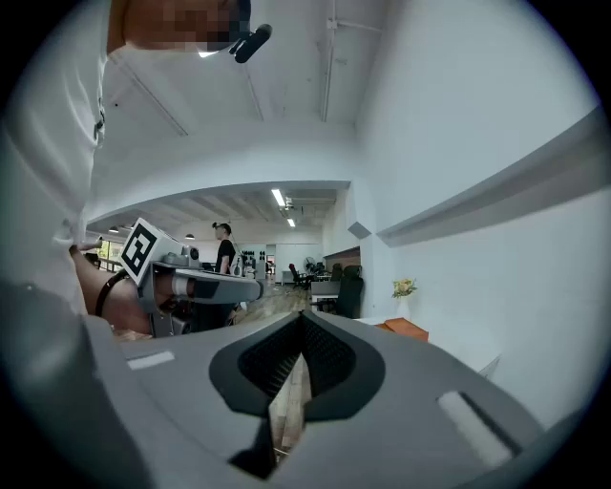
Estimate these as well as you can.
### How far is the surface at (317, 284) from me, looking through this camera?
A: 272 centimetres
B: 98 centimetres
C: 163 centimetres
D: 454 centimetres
A: 272 centimetres

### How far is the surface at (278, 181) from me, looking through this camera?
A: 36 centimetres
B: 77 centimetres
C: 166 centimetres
C: 166 centimetres

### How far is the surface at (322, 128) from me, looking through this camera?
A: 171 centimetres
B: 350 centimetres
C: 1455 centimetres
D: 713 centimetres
A: 171 centimetres

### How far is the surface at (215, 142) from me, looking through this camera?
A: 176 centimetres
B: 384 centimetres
A: 176 centimetres

